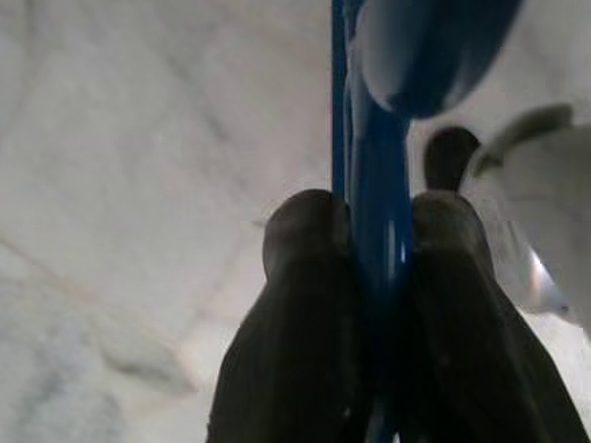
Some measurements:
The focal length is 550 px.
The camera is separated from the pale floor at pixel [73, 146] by 657 millimeters.
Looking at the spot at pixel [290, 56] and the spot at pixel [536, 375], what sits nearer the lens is the spot at pixel [536, 375].
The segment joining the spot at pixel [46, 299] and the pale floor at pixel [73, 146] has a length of 194 millimeters.
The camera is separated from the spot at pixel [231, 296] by 653 millimeters.
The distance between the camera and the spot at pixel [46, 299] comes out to 699 millimeters.
